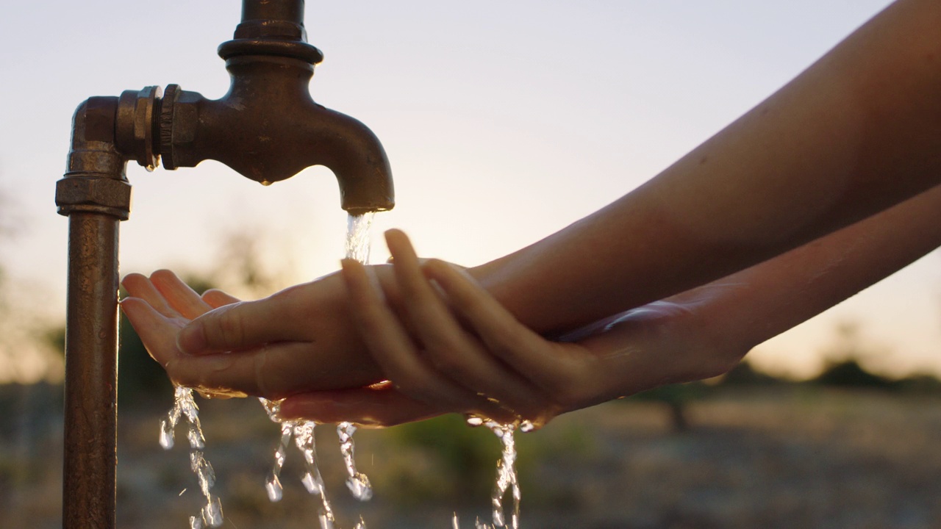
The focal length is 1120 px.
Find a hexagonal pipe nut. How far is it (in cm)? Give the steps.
Position in the image: (93, 196)
Endpoints: (56, 192), (130, 198)
Span in pixels = √((130 - 56)² + (198 - 192)²) = 74 px
Physical span ≈ 3.2 cm
Distance from the camera = focal length · physical span / span in pixels = 1120 · 3.2 / 74 = 48.4 cm
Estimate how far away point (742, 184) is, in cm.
37.0
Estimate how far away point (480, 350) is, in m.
0.381
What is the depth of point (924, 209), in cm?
47.3
